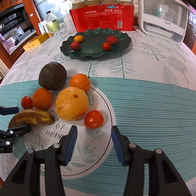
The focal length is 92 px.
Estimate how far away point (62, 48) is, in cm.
25.4
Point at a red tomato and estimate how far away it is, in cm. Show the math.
Position in the image: (94, 119)
Endpoints: (86, 127), (101, 113)
Size in the image = sqrt((101 - 86)^2 + (127 - 113)^2) = 21 px
True size: about 3.0 cm
Distance = focal length * true size / size in the image = 92 * 3.0 / 21 = 13.1 cm
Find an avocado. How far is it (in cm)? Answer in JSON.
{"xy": [52, 76], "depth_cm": 15.9}
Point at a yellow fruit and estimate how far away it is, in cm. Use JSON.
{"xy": [72, 104], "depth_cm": 12.3}
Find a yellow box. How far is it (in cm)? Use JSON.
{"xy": [35, 42], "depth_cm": 40.0}
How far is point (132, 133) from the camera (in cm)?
13.4
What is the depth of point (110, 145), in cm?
13.2
